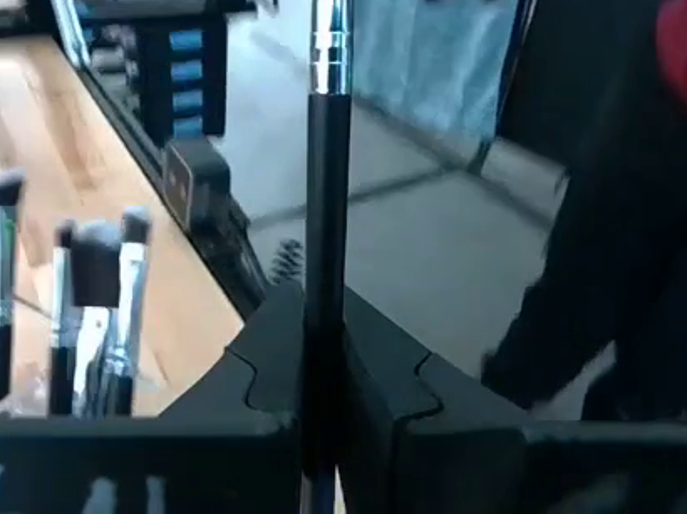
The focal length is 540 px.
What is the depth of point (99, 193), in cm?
39.2
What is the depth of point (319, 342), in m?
0.09
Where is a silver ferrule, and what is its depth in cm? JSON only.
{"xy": [0, 213], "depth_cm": 18.3}
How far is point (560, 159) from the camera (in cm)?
202.4
